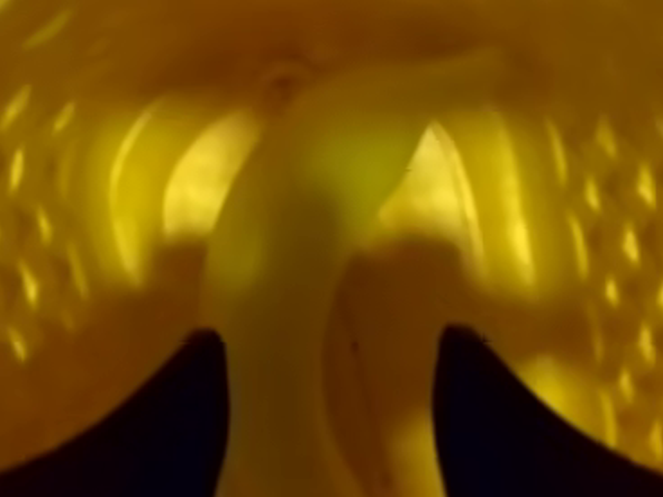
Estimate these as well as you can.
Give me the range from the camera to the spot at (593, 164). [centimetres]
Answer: Looks like 17.7cm.
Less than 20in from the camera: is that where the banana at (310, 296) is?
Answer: Yes
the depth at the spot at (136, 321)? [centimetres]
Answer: About 20.1cm from the camera.
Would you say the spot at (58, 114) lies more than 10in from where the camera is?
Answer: No
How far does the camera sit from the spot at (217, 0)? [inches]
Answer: Close to 6.6in.
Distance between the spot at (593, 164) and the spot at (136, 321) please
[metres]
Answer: About 0.137m, straight-line.
